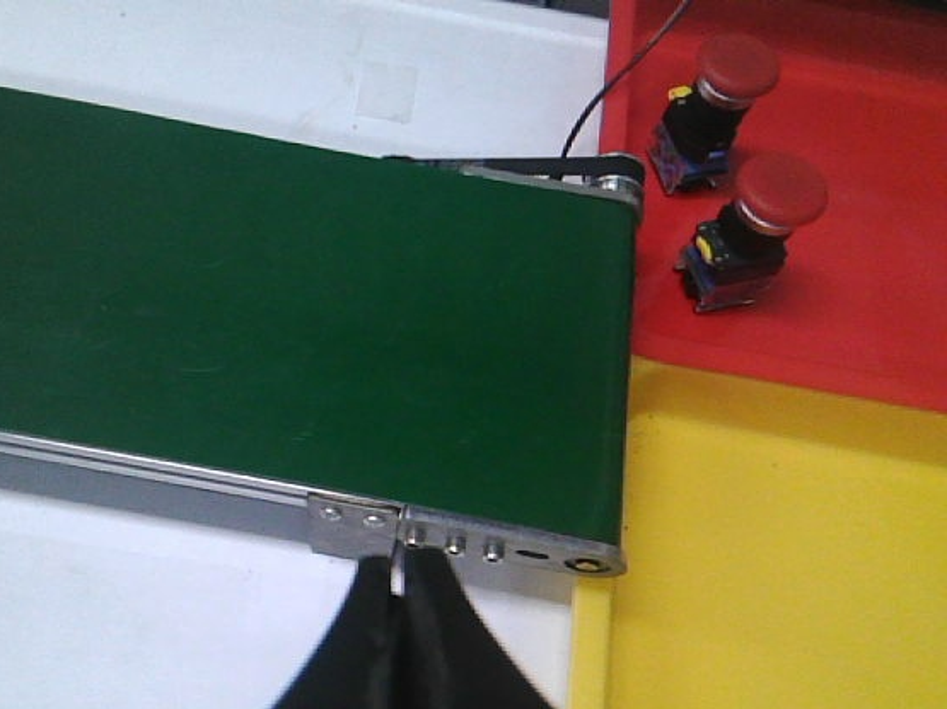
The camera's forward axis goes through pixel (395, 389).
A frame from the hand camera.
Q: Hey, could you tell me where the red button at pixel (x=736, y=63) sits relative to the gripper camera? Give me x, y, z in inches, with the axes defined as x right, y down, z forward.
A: (6.1, -5.9, 15.3)
